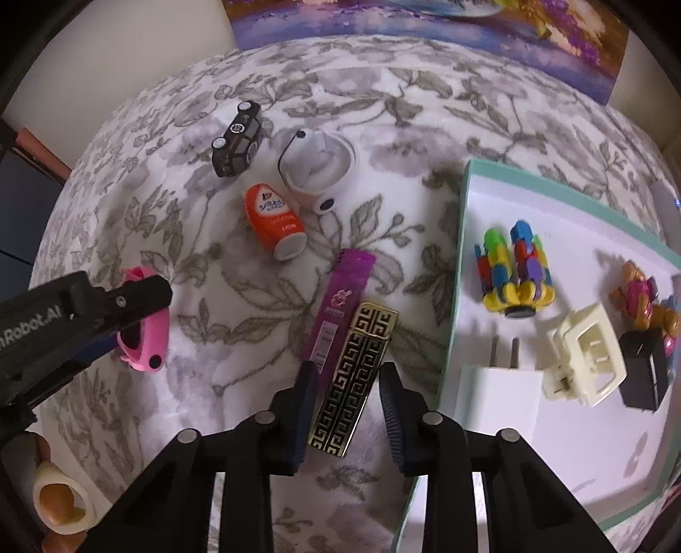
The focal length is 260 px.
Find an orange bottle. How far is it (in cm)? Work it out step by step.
Position in the image: (275, 223)
Opposite edges: (256, 235), (290, 207)
Span in the image = √((290 − 256)² + (235 − 207)²) = 44 px
Physical span ≈ 2.5 cm
Depth = focal length × physical span ÷ span in the image = 260 × 2.5 ÷ 44 = 14.8 cm
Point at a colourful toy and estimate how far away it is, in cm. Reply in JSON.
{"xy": [521, 300], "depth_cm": 9.9}
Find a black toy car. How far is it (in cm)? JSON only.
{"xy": [235, 148], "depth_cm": 15.6}
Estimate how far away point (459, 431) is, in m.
0.068
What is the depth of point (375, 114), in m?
0.172
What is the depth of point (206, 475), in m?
0.057
